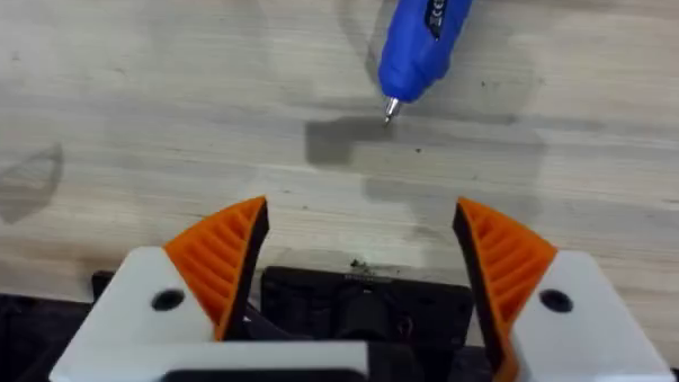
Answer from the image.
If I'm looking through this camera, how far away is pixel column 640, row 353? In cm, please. 9.7
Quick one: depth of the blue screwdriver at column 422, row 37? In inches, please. 10.5
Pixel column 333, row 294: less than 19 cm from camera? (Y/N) N
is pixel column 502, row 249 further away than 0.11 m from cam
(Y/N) Y
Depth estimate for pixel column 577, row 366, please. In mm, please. 94
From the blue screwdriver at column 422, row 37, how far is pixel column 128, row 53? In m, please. 0.231
